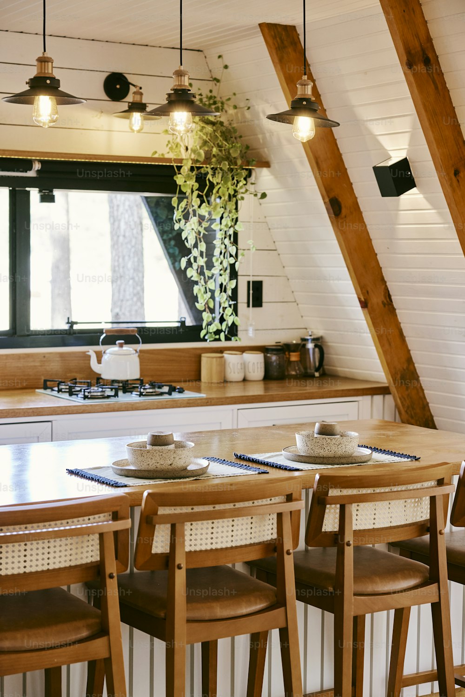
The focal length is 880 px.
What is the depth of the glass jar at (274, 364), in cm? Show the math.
Endpoints: (274, 344), (275, 380)
Actual size ≈ 20.8 cm
Size in the image = sqrt((275 - 274)^2 + (380 - 344)^2) = 36 px
Distance from the camera = focal length * actual size / size in the image = 880 * 20.8 / 36 = 508.4 cm
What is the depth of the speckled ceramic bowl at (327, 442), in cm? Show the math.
Endpoints: (296, 444), (358, 444)
Actual size ≈ 19.9 cm
Size in the image = 358 - 296 = 62 px
Distance from the camera = focal length * actual size / size in the image = 880 * 19.9 / 62 = 282.5 cm
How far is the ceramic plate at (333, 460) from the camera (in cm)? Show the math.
Endpoints: (282, 455), (372, 455)
Actual size ≈ 28.9 cm
Size in the image = 372 - 282 = 90 px
Distance from the camera = focal length * actual size / size in the image = 880 * 28.9 / 90 = 282.6 cm
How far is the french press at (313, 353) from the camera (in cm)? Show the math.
Endpoints: (310, 330), (309, 376)
Actual size ≈ 27.6 cm
Size in the image = sqrt((310 - 309)^2 + (376 - 330)^2) = 46 px
Distance from the camera = focal length * actual size / size in the image = 880 * 27.6 / 46 = 528.0 cm
